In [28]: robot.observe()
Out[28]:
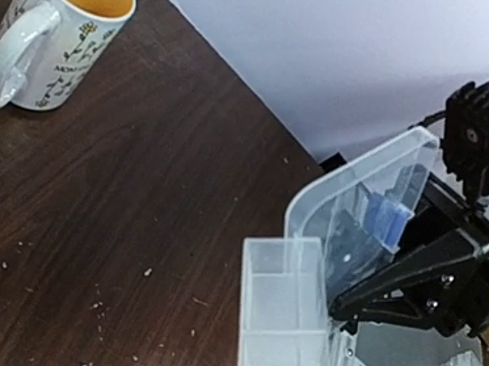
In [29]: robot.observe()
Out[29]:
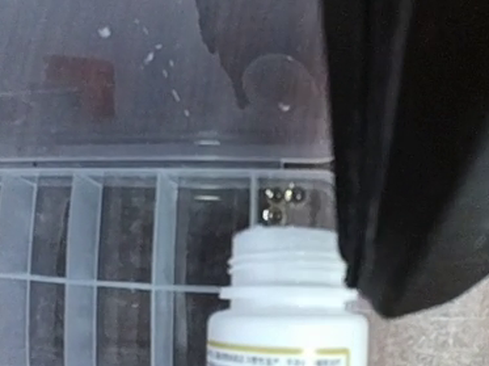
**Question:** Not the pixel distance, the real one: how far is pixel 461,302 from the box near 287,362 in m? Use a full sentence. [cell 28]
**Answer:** The Euclidean distance from pixel 461,302 to the box near 287,362 measures 0.179 m.

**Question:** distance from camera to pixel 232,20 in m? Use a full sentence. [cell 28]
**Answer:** The range from the camera to pixel 232,20 is 0.659 m.

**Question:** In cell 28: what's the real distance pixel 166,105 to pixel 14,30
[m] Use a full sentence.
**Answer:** Going straight from pixel 166,105 to pixel 14,30 covers 0.248 m.

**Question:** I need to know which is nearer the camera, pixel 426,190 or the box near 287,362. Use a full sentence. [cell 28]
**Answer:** Depth-wise, of pixel 426,190 and the box near 287,362, the nearer is the box near 287,362.

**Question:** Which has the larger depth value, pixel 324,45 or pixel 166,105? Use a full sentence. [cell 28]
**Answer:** Out of pixel 324,45 and pixel 166,105, the one further from the camera is pixel 324,45.

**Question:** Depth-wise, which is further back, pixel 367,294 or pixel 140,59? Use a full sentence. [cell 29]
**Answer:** Of pixel 367,294 and pixel 140,59, the one with the larger depth is pixel 140,59.

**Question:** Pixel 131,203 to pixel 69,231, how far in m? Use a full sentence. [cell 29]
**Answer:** The vector from pixel 131,203 to pixel 69,231 has a length of 0.023 m.

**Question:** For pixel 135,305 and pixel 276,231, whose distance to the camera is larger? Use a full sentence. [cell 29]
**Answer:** Between pixel 276,231 and pixel 135,305, the one that lies farther from the camera is pixel 135,305.

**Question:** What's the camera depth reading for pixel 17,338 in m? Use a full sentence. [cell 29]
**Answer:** The z-distance from the camera to pixel 17,338 is 0.127 m.

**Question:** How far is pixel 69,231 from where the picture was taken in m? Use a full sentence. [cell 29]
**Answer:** The depth of pixel 69,231 is 0.133 m.

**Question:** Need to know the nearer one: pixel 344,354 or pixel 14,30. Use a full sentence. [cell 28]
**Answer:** Out of pixel 344,354 and pixel 14,30, closest to the camera is pixel 14,30.

